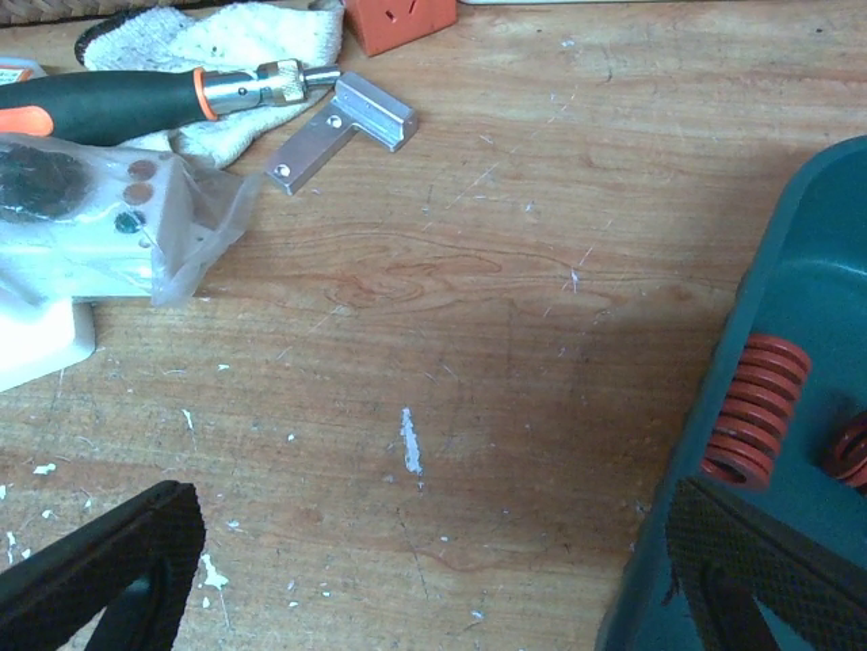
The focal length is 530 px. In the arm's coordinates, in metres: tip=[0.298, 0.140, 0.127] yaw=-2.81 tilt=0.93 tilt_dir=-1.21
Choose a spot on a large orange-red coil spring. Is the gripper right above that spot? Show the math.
Large orange-red coil spring: pixel (751, 427)
Where the gripper would land: (453, 545)
Gap right in the image: about 0.102 m
Gap up in the image: about 0.033 m
Image right, in the arm's axes = (cos(yaw), sin(yaw)) = (cos(-2.81), sin(-2.81)) = (-0.946, -0.326)
Image up, in the arm's axes = (-sin(yaw), cos(yaw)) = (0.326, -0.946)
Move = gap right * image right + gap up * image up = 0.102 * (-0.946, -0.326) + 0.033 * (0.326, -0.946) = (-0.086, -0.064) m
Target = tip + move = (0.298, 0.140) + (-0.086, -0.064) = (0.212, 0.076) m
Length of the move = sqrt((-0.086)^2 + (-0.064)^2) = 0.107 m
Lined up (within 0.02 m)? 0.107 >= 0.02, so no
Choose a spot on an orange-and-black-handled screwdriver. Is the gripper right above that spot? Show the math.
Orange-and-black-handled screwdriver: pixel (103, 107)
Where the gripper would land: (453, 545)
Gap right in the image: about -0.168 m
Gap up in the image: about 0.199 m
Image right, in the arm's axes = (cos(yaw), sin(yaw)) = (cos(-2.81), sin(-2.81)) = (-0.946, -0.326)
Image up, in the arm's axes = (-sin(yaw), cos(yaw)) = (0.326, -0.946)
Move = gap right * image right + gap up * image up = -0.168 * (-0.946, -0.326) + 0.199 * (0.326, -0.946) = (0.224, -0.133) m
Target = tip + move = (0.298, 0.140) + (0.224, -0.133) = (0.522, 0.007) m
Length of the move = sqrt(0.224^2 + (-0.133)^2) = 0.261 m
Lined up (within 0.02 m)? 0.261 >= 0.02, so no
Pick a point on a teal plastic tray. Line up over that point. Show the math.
Teal plastic tray: pixel (802, 292)
Where the gripper would land: (453, 545)
Gap right in the image: about 0.154 m
Gap up in the image: about 0.099 m
Image right, in the arm's axes = (cos(yaw), sin(yaw)) = (cos(-2.81), sin(-2.81)) = (-0.946, -0.326)
Image up, in the arm's axes = (-sin(yaw), cos(yaw)) = (0.326, -0.946)
Move = gap right * image right + gap up * image up = 0.154 * (-0.946, -0.326) + 0.099 * (0.326, -0.946) = (-0.113, -0.144) m
Target = tip + move = (0.298, 0.140) + (-0.113, -0.144) = (0.185, -0.004) m
Length of the move = sqrt((-0.113)^2 + (-0.144)^2) = 0.183 m
Lined up before moving (within 0.02 m)? 0.183 >= 0.02, so no
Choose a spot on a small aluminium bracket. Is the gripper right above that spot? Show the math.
Small aluminium bracket: pixel (359, 107)
Where the gripper would land: (453, 545)
Gap right in the image: about -0.044 m
Gap up in the image: about 0.210 m
Image right, in the arm's axes = (cos(yaw), sin(yaw)) = (cos(-2.81), sin(-2.81)) = (-0.946, -0.326)
Image up, in the arm's axes = (-sin(yaw), cos(yaw)) = (0.326, -0.946)
Move = gap right * image right + gap up * image up = -0.044 * (-0.946, -0.326) + 0.210 * (0.326, -0.946) = (0.110, -0.184) m
Target = tip + move = (0.298, 0.140) + (0.110, -0.184) = (0.408, -0.044) m
Length of the move = sqrt(0.110^2 + (-0.184)^2) = 0.214 m
Lined up (within 0.02 m)? 0.214 >= 0.02, so no
